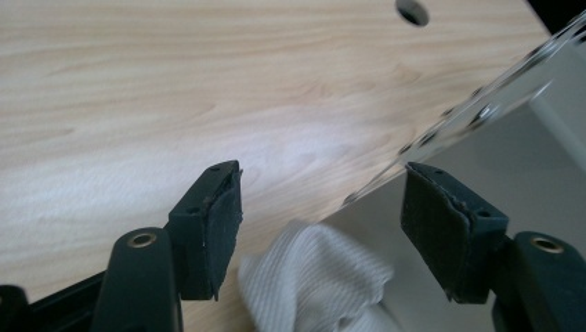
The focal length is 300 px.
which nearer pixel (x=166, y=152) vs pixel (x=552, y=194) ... pixel (x=552, y=194)
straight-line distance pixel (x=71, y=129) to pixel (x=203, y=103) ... 92 millimetres
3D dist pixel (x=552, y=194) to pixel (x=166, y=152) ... 216 millimetres
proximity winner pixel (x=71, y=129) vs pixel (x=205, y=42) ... pixel (x=71, y=129)
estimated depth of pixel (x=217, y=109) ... 243 millimetres
